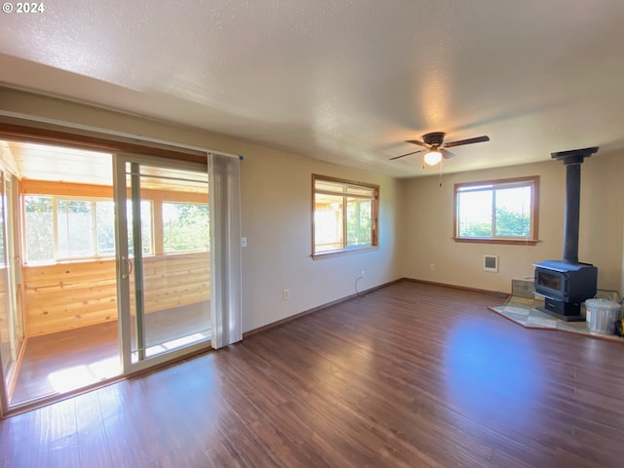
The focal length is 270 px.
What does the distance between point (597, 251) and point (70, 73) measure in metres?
6.76

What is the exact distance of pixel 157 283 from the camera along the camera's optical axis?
2.85 m

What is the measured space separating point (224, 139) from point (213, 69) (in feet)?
5.02

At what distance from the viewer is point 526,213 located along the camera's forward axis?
16.1 ft

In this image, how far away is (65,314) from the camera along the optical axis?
3771 mm

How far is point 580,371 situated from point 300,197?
3664 millimetres

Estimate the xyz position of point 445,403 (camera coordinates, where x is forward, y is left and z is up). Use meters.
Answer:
(2.17, -1.07, -1.36)

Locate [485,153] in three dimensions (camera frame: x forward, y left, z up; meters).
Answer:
(3.88, -2.49, 1.16)

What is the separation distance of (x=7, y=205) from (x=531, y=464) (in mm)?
4790

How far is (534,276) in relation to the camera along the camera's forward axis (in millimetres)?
4508

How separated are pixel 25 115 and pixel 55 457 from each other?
2.32m

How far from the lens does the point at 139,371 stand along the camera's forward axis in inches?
104

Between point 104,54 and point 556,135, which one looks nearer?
point 104,54

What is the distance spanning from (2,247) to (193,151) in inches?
72.9

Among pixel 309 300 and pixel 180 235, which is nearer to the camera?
pixel 180 235

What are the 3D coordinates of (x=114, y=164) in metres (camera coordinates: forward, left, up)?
(2.51, 1.84, 0.65)

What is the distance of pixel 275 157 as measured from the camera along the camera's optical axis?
12.3 ft

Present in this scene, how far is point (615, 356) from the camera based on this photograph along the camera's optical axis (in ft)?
9.52

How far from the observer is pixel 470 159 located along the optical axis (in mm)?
4270

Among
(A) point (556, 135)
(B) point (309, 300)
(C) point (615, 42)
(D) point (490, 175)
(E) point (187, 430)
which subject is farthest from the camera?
(D) point (490, 175)

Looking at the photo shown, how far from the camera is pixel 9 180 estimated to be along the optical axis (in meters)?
2.85

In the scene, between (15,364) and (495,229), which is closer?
(15,364)

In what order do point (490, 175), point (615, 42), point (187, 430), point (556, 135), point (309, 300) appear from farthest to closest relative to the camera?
point (490, 175) → point (309, 300) → point (556, 135) → point (187, 430) → point (615, 42)
